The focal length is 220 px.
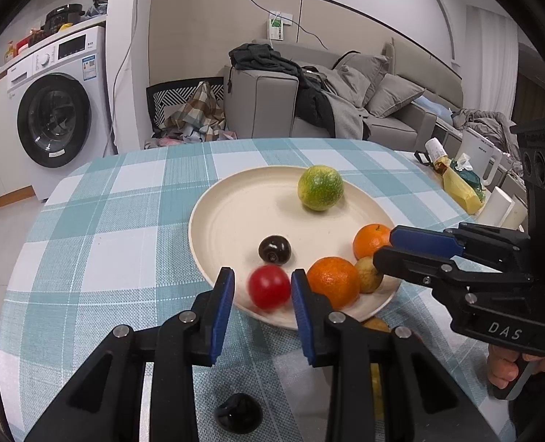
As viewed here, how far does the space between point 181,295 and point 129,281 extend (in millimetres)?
48

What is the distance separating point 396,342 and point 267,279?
2.97 inches

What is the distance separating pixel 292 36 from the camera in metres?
1.14

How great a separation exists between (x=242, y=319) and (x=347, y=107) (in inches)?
42.15

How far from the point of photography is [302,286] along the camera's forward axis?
10.1cm

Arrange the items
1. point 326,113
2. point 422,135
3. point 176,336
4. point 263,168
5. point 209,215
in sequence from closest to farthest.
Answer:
point 176,336 < point 209,215 < point 263,168 < point 326,113 < point 422,135

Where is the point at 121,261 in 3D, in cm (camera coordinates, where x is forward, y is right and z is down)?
(16.3, -13.3, 3.7)

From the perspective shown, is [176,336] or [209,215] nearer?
[176,336]

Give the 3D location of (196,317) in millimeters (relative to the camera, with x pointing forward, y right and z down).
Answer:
(75, -28, 37)

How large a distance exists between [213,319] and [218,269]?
9.3 centimetres

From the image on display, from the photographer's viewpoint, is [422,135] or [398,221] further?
[422,135]

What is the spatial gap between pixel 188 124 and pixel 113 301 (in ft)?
4.26

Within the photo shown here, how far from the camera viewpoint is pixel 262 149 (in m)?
0.36

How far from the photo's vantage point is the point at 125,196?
0.23 meters

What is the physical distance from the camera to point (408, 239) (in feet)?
0.48

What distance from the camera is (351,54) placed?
1129mm

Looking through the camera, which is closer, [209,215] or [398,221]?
[209,215]

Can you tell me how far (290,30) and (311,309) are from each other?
167.8 cm

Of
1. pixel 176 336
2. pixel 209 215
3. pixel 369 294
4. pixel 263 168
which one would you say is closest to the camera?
pixel 176 336

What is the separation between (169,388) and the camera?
42 millimetres

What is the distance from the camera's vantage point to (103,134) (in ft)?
2.37

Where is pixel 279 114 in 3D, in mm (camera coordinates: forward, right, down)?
(841, 31, -437)

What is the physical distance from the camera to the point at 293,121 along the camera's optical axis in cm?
88.9
